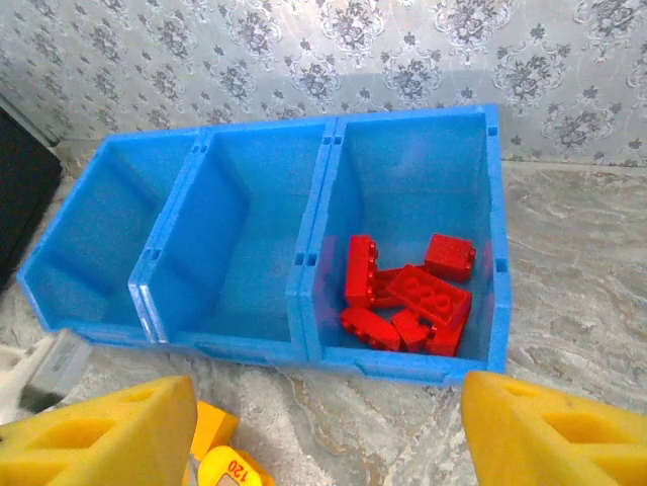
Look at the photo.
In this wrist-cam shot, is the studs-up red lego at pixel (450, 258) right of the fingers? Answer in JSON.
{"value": true}
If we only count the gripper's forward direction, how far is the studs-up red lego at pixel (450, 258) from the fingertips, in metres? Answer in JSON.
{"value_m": 0.263}
